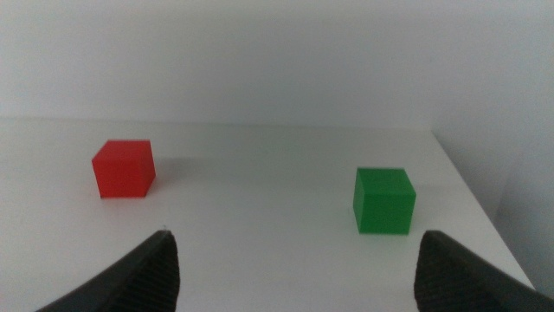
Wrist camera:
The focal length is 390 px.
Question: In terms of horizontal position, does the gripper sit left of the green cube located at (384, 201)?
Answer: Yes

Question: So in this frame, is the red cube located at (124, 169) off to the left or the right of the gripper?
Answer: Left

